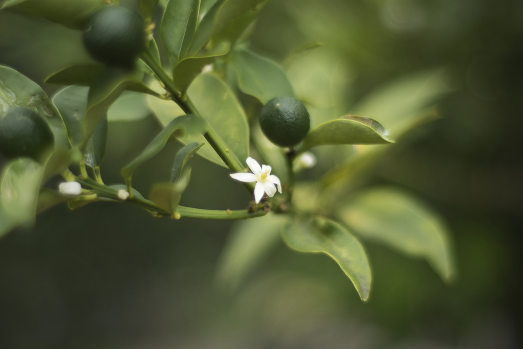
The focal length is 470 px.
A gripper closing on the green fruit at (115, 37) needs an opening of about 0.9 in.
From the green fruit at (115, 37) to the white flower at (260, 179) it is 3.4 in.
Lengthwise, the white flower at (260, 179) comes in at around 1.0 in.
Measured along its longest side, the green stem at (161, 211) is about 3.3 in.
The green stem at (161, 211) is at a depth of 8.2 in.
